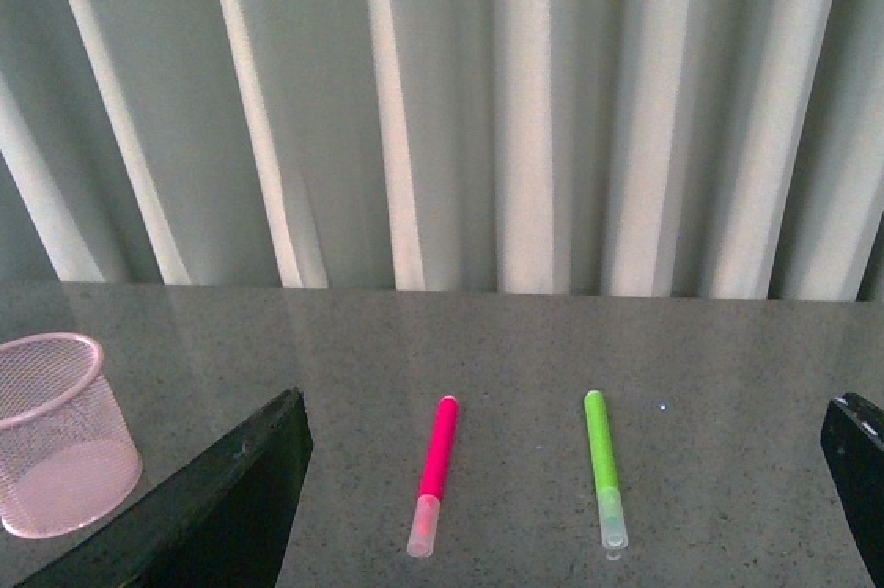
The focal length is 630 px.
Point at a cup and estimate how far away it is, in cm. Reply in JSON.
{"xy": [55, 436], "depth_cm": 36.4}
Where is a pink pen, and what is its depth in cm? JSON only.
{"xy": [433, 489], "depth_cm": 41.3}
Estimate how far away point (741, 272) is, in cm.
63.4
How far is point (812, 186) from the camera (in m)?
0.600
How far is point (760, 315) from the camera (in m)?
0.623
